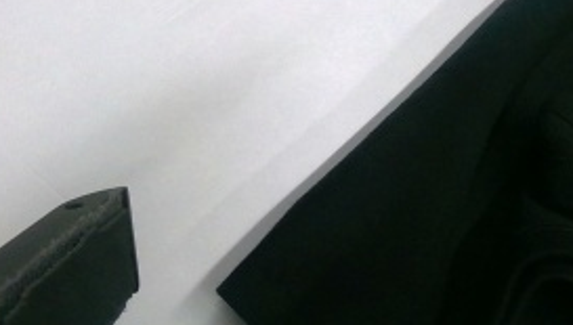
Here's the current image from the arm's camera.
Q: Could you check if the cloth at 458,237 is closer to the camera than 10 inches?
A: yes
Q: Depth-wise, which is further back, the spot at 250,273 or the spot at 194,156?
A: the spot at 194,156
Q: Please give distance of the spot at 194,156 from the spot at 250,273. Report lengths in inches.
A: 2 inches
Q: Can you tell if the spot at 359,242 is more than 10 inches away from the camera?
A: no
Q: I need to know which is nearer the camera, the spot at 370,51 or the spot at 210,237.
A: the spot at 210,237
